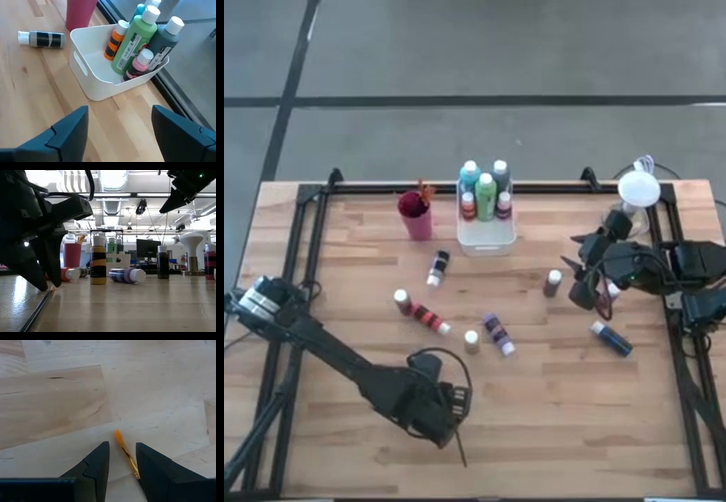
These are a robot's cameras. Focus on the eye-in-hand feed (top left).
- fingertips → the white tray located at (97, 81): 0.187 m
